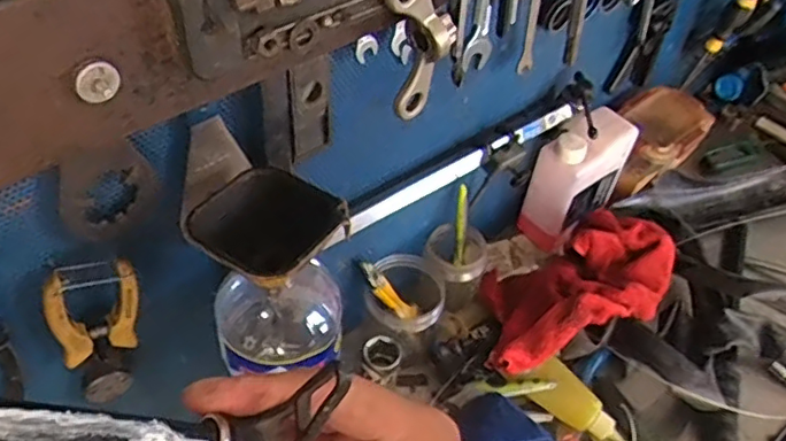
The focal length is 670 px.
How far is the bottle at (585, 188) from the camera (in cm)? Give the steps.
Edges: (605, 106), (541, 249)
Physical size ~ 21.3 cm
Size in pixels = sqrt((605 - 541)**2 + (249 - 106)**2) = 157 px
Depth = focal length * physical size / size in pixels = 670 * 21.3 / 157 = 90.9 cm
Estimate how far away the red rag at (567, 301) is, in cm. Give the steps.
Edges: (494, 316), (673, 240)
Physical size ~ 23.7 cm
Size in pixels = sqrt((673 - 494)**2 + (316 - 240)**2) = 194 px
Depth = focal length * physical size / size in pixels = 670 * 23.7 / 194 = 81.9 cm
